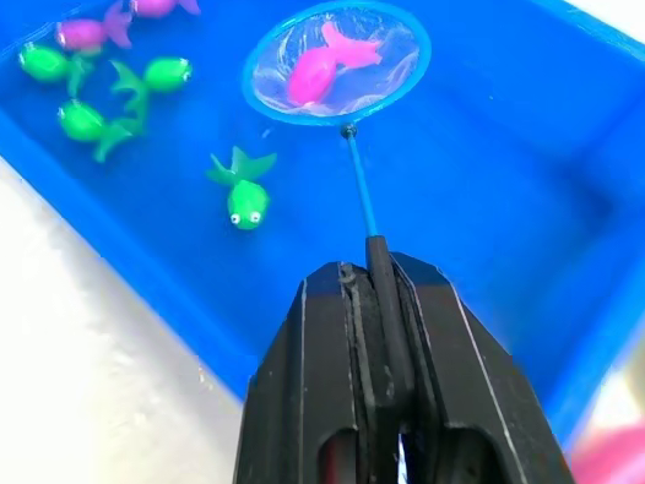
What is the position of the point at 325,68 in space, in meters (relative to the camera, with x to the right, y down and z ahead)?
(0.001, -0.071, 0.194)

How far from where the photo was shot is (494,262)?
211 millimetres

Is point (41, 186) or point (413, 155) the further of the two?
point (413, 155)

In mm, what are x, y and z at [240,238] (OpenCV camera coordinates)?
(-37, -2, 219)

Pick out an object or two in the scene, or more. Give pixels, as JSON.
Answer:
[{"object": "small net", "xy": [337, 63]}]

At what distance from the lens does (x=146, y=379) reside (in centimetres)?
21.8

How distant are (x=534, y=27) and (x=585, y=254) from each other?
0.10 meters

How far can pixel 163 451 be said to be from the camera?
206mm

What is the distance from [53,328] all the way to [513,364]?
0.742ft

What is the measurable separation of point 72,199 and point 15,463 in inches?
4.98

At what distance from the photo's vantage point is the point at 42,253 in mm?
241

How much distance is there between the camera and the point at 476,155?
23.2cm

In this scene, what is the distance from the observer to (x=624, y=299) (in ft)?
0.49

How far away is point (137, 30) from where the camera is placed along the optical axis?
264mm

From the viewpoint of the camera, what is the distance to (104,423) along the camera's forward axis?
0.21 metres

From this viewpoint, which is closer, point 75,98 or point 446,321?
point 446,321

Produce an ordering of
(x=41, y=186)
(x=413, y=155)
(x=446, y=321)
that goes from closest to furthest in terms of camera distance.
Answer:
1. (x=446, y=321)
2. (x=41, y=186)
3. (x=413, y=155)

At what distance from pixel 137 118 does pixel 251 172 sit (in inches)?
2.67
